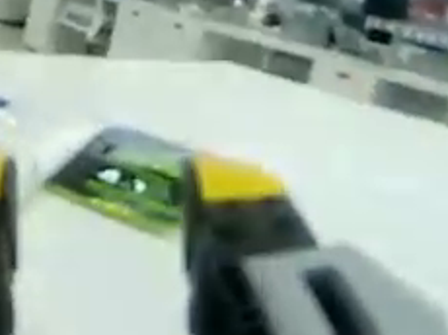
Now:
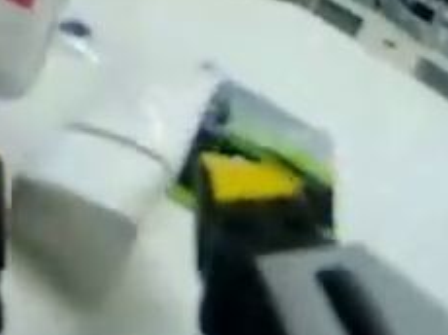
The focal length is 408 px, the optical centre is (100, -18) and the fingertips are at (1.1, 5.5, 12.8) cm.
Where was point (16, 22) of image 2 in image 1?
out of view
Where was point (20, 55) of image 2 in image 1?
out of view
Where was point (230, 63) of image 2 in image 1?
[140, 117]
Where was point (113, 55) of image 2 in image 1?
[30, 119]
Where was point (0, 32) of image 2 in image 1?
out of view
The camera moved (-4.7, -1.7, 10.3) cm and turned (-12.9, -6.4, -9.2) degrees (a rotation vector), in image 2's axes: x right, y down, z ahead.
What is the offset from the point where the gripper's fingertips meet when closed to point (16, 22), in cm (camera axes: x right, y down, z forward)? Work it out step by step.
Same point in image 1: out of view, so can't triangulate
Estimated depth ≈ 17.5 cm
Right of the camera = (x - centre x) * depth / focal length = (16 - 100) * 17.5 / 408 = -3.6 cm
Down from the camera = (y - centre y) * depth / focal length = (22 - (-18)) * 17.5 / 408 = 1.7 cm
From the fingertips = (right, down, depth) - fingertips = (-3.6, 1.7, 17.5) - (1.1, 5.5, 12.8) = (-4.7, -3.8, 4.7) cm
Is that point where the fingertips would close? no
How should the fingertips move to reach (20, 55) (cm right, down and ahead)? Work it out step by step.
Same point in image 1: out of view, so can't triangulate
Estimated depth ≈ 17.9 cm
Right of the camera = (x - centre x) * depth / focal length = (20 - 100) * 17.9 / 408 = -3.5 cm
Down from the camera = (y - centre y) * depth / focal length = (55 - (-18)) * 17.9 / 408 = 3.2 cm
From the fingertips = (right, down, depth) - fingertips = (-3.5, 3.2, 17.9) - (1.1, 5.5, 12.8) = (-4.6, -2.3, 5.1) cm
Is that point where the fingertips would close? no
